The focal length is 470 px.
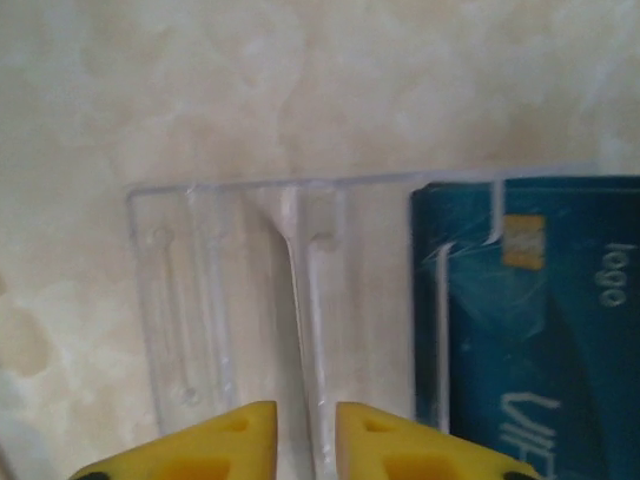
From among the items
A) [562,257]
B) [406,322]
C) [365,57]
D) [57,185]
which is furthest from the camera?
[406,322]

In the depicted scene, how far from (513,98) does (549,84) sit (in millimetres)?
19

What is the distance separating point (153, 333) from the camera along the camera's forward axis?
170 millimetres

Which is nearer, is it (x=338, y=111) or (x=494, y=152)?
(x=338, y=111)

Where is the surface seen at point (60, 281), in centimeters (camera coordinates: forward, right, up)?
(15.8, -9.1, -1.4)

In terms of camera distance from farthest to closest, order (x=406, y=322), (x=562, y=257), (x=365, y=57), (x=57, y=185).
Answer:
1. (x=406, y=322)
2. (x=365, y=57)
3. (x=57, y=185)
4. (x=562, y=257)

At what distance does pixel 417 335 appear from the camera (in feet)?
0.389

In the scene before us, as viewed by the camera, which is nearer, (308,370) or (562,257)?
(562,257)

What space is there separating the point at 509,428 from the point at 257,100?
0.426 ft

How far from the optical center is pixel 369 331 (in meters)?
0.194

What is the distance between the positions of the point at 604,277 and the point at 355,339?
118 mm

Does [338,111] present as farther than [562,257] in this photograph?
Yes

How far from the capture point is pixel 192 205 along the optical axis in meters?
0.167

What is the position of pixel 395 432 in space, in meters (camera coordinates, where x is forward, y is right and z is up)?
(0.075, 0.012, -0.031)

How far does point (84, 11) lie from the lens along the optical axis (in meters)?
0.148

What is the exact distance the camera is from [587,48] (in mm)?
202

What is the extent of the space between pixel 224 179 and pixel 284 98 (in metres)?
0.037

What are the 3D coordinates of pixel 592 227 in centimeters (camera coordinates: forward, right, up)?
(8.6, 5.0, 0.2)

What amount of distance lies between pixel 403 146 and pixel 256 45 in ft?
0.222

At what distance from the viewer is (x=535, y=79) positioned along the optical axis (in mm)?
198

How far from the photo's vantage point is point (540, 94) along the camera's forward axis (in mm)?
200

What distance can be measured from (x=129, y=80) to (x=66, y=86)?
2.0cm

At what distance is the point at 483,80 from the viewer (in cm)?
19.1
